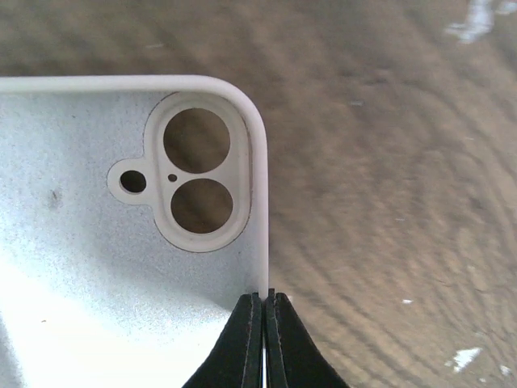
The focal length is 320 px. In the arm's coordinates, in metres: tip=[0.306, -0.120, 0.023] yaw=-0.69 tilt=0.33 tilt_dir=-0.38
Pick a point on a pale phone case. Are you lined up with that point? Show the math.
Pale phone case: at (119, 298)
Going straight down, the gripper lands at: (250, 285)
Offset right in the image ≈ -0.041 m
Offset up in the image ≈ 0.002 m
Image right, in the arm's axes = (cos(yaw), sin(yaw)) = (cos(-0.69), sin(-0.69)) = (0.771, -0.637)
Image up, in the arm's axes = (-sin(yaw), cos(yaw)) = (0.637, 0.771)
Move = offset right * image right + offset up * image up = -0.041 * (0.771, -0.637) + 0.002 * (0.637, 0.771) = (-0.030, 0.028) m
New position = tip + move = (0.306, -0.120) + (-0.030, 0.028) = (0.276, -0.092) m
Length of the move = sqrt((-0.030)^2 + 0.028^2) = 0.041 m
Lined up (within 0.02 m)? 0.041 >= 0.02, so no
